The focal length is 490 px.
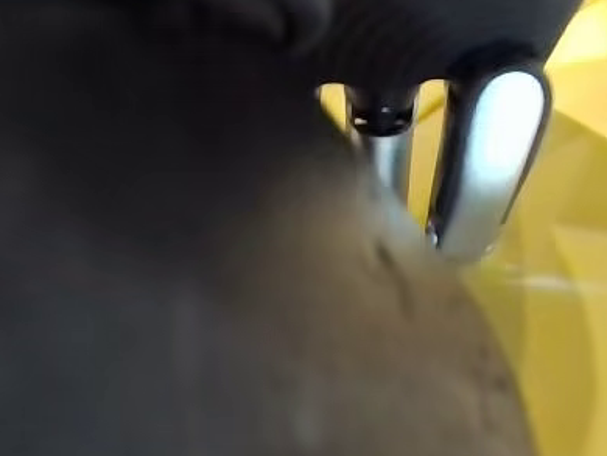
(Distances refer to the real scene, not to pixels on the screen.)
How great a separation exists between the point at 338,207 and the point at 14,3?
35 mm

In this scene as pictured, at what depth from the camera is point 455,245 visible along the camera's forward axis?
10.6cm

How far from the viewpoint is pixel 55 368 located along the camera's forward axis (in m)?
0.039

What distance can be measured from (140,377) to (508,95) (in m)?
0.070

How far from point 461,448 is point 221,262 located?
1.57 inches

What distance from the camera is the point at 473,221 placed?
4.00 inches

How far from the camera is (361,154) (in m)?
0.071

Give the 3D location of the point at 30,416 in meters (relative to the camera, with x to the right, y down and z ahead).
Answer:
(-0.021, 0.014, 0.037)

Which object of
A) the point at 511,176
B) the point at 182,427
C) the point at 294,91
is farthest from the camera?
the point at 511,176

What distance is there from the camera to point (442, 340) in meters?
0.066

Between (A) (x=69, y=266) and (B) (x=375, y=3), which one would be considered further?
(B) (x=375, y=3)

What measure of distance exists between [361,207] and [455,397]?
2.9 cm

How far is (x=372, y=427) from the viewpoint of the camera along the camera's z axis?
0.051 meters

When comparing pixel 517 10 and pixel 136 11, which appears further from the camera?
pixel 517 10

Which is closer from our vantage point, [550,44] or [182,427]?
[182,427]

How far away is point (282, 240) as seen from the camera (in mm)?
53

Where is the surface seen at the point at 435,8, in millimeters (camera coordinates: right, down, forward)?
(18, -29, 71)

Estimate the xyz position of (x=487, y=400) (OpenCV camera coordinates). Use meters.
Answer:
(0.028, 0.026, 0.070)

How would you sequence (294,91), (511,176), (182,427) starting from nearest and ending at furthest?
(182,427) < (294,91) < (511,176)

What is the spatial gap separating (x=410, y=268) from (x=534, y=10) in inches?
1.60

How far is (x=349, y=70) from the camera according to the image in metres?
0.079

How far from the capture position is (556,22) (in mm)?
76

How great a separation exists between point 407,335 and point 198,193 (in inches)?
1.20
